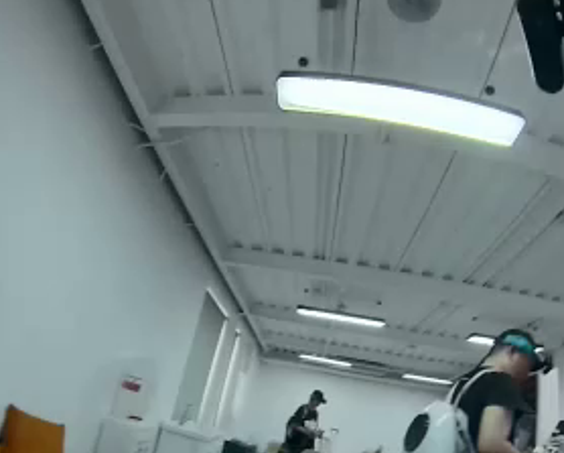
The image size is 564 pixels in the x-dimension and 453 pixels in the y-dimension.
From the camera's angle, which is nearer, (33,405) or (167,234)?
(33,405)

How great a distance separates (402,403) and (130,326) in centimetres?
521.2

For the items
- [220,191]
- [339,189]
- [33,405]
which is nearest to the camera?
[33,405]

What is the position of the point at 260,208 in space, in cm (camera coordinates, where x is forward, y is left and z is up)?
(322.1, 21.9, 19.2)

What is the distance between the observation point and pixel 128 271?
7.653ft

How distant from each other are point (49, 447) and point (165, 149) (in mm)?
2253

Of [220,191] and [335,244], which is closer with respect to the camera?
[220,191]

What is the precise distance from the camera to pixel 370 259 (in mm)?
3580

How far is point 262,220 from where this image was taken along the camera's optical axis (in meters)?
3.41

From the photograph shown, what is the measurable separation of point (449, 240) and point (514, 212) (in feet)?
2.31

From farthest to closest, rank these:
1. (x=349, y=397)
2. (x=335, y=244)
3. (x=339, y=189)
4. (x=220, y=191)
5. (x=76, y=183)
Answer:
(x=349, y=397)
(x=335, y=244)
(x=220, y=191)
(x=339, y=189)
(x=76, y=183)

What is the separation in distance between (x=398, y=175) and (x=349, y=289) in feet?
7.43

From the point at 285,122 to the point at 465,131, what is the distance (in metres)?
1.07

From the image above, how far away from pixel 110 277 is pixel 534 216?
3585mm

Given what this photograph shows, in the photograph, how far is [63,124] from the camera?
163.7 centimetres

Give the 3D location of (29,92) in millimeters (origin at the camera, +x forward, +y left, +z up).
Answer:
(1366, 1310, 797)

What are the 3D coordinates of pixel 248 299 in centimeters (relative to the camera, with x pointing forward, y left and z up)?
(513.1, 57.7, -124.1)

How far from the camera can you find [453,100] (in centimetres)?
145.4

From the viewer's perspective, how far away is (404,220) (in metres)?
2.89

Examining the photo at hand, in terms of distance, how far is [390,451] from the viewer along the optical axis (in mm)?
4479

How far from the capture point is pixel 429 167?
2.33 metres

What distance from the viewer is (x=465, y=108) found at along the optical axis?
146.7cm

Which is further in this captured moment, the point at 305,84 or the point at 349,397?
the point at 349,397
